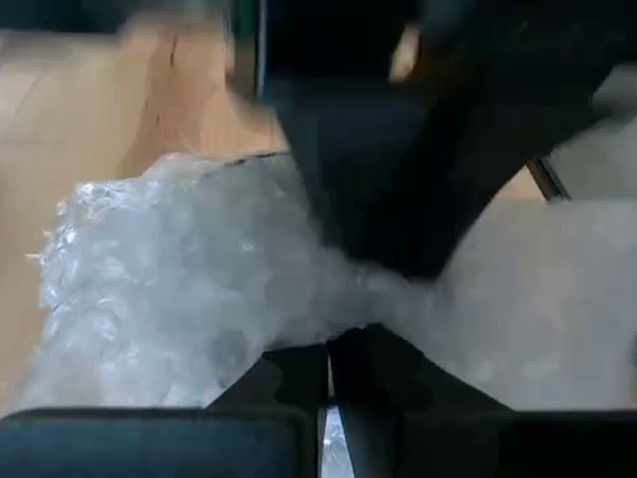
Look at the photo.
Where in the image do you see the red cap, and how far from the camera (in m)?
can't see any red cap
Kindly provide the distance between the spot at <166, 377> and the spot at <453, 395>. (in m)
0.062
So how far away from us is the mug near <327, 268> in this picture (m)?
not in view
How far apart are the bubble wrap near <179, 292> and the spot at <203, 211> in real space, point to point (m)?
0.019
what depth is the spot at <106, 275> at
(in m)
0.100
